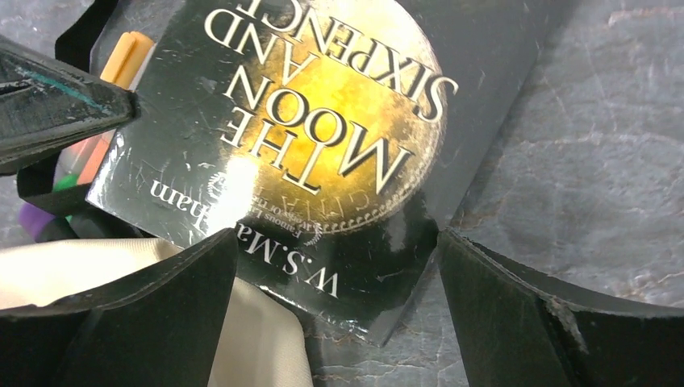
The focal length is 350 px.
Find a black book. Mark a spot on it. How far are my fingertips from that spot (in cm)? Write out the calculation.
Where the fingertips would meet: pixel (336, 233), depth ≈ 15.0 cm
Black book: pixel (326, 104), depth ≈ 15.0 cm
Ahead = object depth − fingertip depth = 15.0 − 15.0 = 0.0 cm
Right of the fingertips ≈ -0.4 cm
Down from the fingertips ≈ -5.6 cm
Distance = √(ahead² + right² + down²) = √(0.0² + (-0.4)² + (-5.6)²) = 5.6 cm
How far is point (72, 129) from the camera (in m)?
0.142
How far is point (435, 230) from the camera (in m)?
0.152
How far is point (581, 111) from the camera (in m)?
0.154
